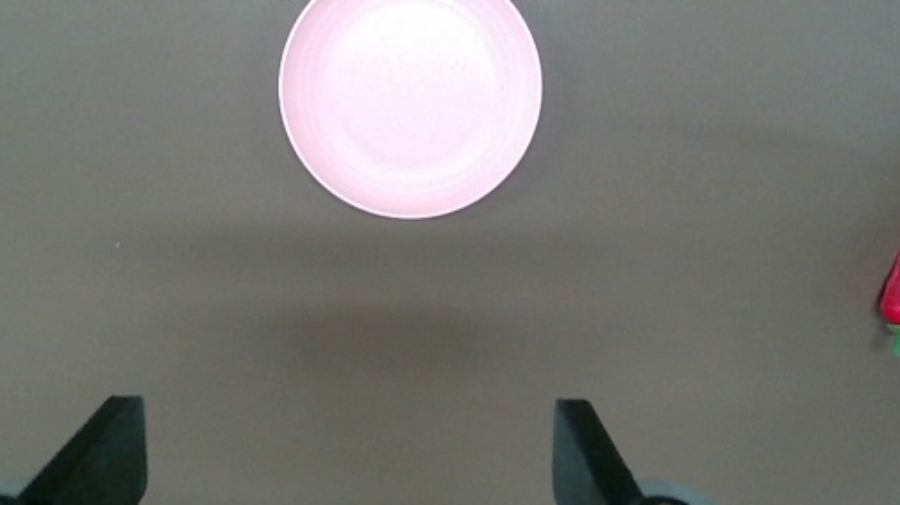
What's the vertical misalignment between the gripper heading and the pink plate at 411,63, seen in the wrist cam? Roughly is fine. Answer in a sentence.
It's 10 centimeters up.
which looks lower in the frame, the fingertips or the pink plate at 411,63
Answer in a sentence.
The fingertips are lower in the frame.
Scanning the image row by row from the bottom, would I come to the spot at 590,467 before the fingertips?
Yes.
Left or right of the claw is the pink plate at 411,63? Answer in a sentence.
I'm going with right.
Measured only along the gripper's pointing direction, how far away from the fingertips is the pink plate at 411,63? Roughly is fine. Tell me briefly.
38 centimeters ahead.
